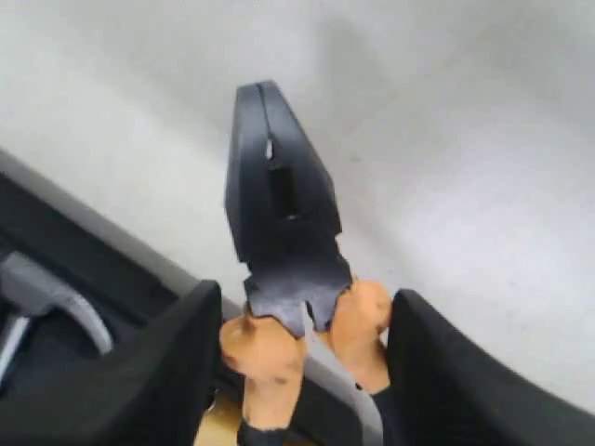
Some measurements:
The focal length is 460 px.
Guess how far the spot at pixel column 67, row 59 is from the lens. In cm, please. 16.0
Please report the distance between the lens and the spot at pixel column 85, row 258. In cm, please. 17.4
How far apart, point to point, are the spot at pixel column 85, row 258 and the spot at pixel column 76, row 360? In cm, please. 5.5
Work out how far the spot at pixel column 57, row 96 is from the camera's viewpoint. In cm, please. 16.8
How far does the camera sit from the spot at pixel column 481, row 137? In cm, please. 14.3
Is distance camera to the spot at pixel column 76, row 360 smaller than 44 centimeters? Yes
